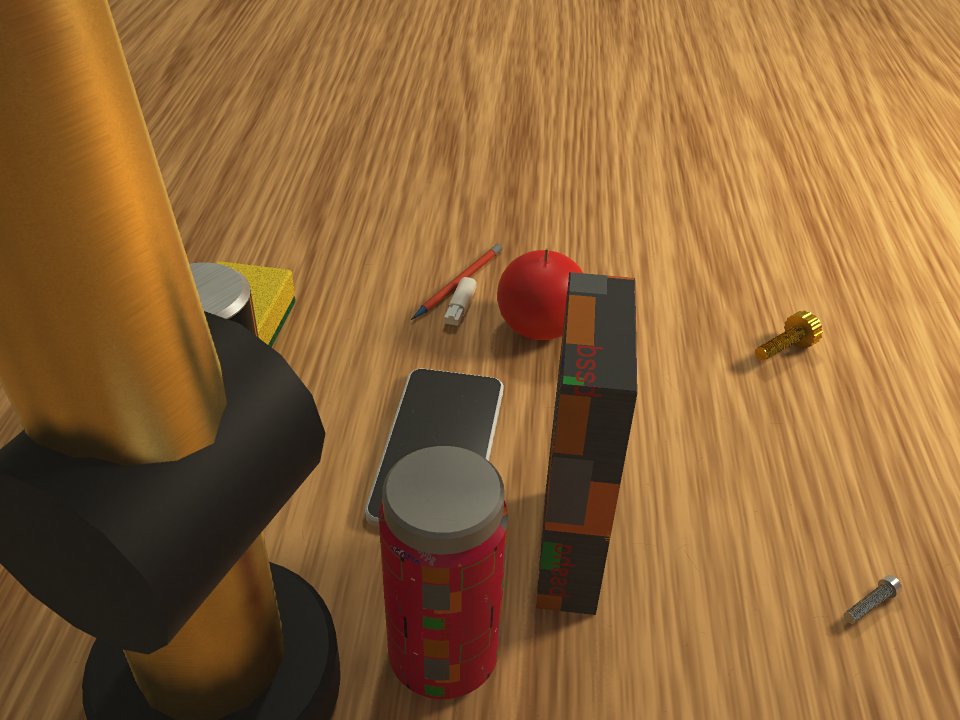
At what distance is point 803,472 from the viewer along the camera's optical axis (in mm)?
638

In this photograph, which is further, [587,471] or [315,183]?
[315,183]

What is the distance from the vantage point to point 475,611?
1.486 feet

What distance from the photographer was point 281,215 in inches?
34.08

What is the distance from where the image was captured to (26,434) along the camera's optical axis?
351 millimetres

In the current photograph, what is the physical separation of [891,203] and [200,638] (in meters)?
0.777

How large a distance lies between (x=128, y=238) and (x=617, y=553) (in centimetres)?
38.2

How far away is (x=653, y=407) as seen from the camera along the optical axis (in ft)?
2.239

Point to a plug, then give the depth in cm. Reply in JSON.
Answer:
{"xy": [460, 301], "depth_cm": 75.2}

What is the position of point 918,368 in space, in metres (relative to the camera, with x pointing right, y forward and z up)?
(0.342, 0.724, -0.007)

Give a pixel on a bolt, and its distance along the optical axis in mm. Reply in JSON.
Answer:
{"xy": [874, 598], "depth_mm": 549}

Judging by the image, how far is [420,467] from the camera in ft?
1.449

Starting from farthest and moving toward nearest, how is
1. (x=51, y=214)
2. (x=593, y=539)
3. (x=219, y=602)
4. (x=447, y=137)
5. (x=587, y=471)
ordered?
1. (x=447, y=137)
2. (x=593, y=539)
3. (x=587, y=471)
4. (x=219, y=602)
5. (x=51, y=214)

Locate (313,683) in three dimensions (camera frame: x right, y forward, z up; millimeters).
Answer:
(-85, 472, -165)

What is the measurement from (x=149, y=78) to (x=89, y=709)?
2.689ft

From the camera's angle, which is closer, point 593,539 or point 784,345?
point 593,539

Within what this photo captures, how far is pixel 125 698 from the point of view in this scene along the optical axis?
0.463m

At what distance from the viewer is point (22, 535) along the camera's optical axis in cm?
35.5

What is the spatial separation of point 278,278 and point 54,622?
12.12 inches
